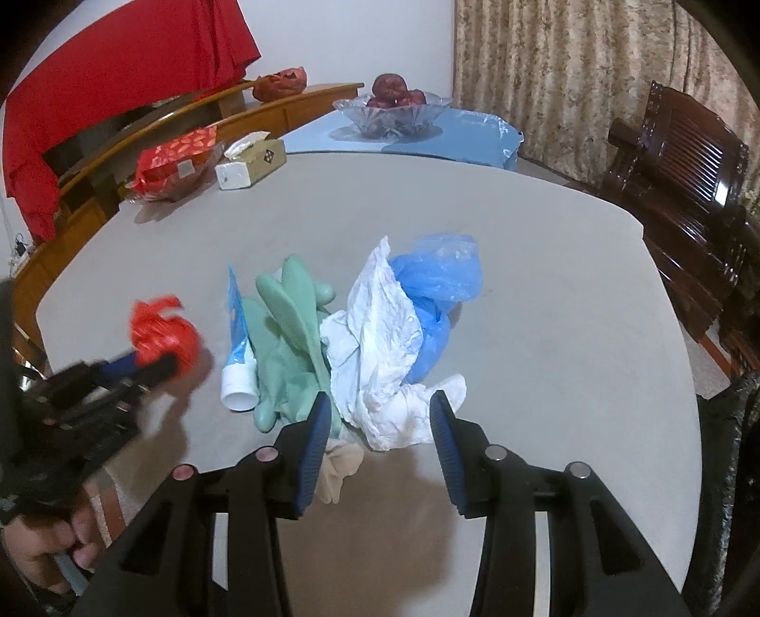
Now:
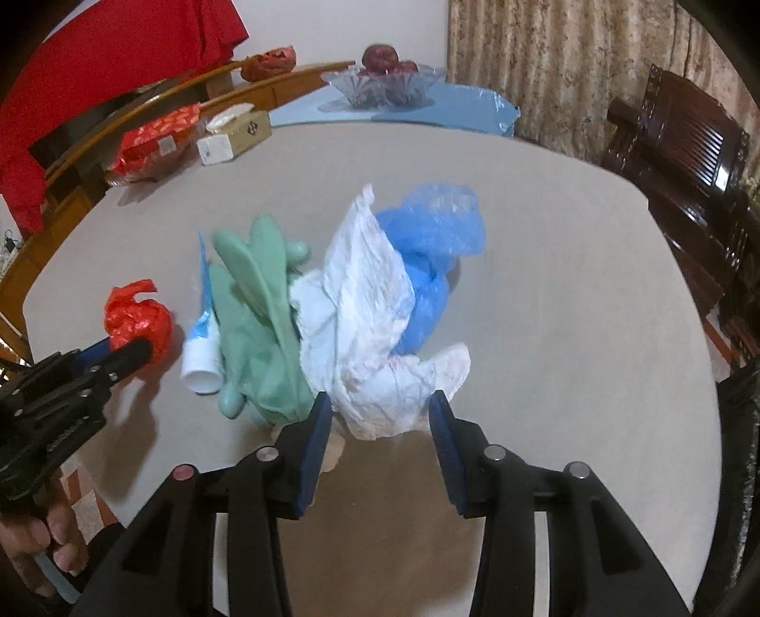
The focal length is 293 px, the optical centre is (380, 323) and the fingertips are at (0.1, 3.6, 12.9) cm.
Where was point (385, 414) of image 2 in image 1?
[398, 429]
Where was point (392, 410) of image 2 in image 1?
[403, 427]
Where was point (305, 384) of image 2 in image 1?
[335, 405]
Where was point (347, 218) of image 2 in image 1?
[367, 266]
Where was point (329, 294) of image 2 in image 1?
[353, 331]
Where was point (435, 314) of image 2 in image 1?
[439, 349]
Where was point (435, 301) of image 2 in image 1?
[438, 338]
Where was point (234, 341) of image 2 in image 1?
[271, 367]
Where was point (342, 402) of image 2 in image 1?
[363, 420]
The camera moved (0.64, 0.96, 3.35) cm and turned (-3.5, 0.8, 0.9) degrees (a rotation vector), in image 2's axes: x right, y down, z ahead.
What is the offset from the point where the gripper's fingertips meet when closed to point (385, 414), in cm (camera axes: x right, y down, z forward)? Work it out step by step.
In image 1: (398, 429)
Lens distortion: too large to triangulate
Depth ≈ 12.3 cm
Right of the camera ≈ 0.2 cm
Down from the camera ≈ 4.0 cm
Offset = (right, down, depth) − fingertips = (0.2, 4.0, 12.3) − (0.1, 3.6, 12.9) = (0.1, 0.4, -0.6) cm
Between the fingers? yes
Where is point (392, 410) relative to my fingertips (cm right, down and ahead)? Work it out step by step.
In image 1: (403, 427)
Lens distortion: small
With the camera's turn undone = (403, 427) rotated by (3.5, -0.8, -0.9) degrees = (400, 407)
Disparity in x = 400 − 392 = 8 px, too small to triangulate
Depth ≈ 12.2 cm
Right of the camera ≈ 0.5 cm
Down from the camera ≈ 3.8 cm
Offset = (right, down, depth) − fingertips = (0.5, 3.8, 12.2) − (0.1, 3.6, 12.9) = (0.4, 0.2, -0.7) cm
Between the fingers? yes
